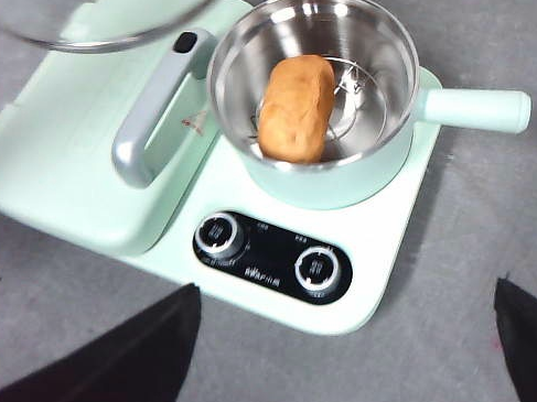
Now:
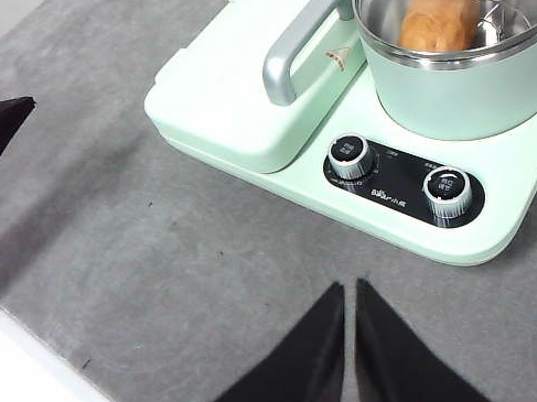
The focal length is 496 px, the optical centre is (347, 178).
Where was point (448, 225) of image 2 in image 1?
[321, 302]
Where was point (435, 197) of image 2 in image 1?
[306, 280]
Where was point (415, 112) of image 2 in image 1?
[281, 191]
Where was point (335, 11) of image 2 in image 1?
[187, 76]
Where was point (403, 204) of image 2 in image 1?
[277, 282]
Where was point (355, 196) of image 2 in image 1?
[230, 276]
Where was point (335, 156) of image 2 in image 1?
[205, 241]
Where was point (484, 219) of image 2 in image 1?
[353, 293]
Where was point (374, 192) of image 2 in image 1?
[248, 271]
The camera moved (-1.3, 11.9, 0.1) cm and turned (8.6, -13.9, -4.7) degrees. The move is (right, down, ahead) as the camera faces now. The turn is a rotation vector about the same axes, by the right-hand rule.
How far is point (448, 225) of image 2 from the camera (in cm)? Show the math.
In image 1: (321, 302)
Lens distortion: small
With the camera's turn undone = (321, 302) rotated by (-8.6, 13.9, 4.7) degrees = (430, 390)
Disparity in y = 390 − 225 = 165 px
Pixels from centre = 390 − 178 = 212 px
Depth = (focal length × move down − pixels from centre × move ahead) ÷ disparity = (496 × 11.9 − 212 × 0.1) ÷ 165 = (5902.4 − 21.2) ÷ 165 = 5881.2 ÷ 165 = 35.6 cm
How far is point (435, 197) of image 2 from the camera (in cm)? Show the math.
In image 1: (306, 280)
Lens distortion: small
With the camera's turn undone = (306, 280) rotated by (-8.6, 13.9, 4.7) degrees = (416, 363)
Disparity in y = 363 − 197 = 166 px
Pixels from centre = 363 − 178 = 185 px
Depth = (focal length × move down − pixels from centre × move ahead) ÷ disparity = (496 × 11.9 − 185 × 0.1) ÷ 166 = (5902.4 − 18.5) ÷ 166 = 5883.9 ÷ 166 = 35.4 cm
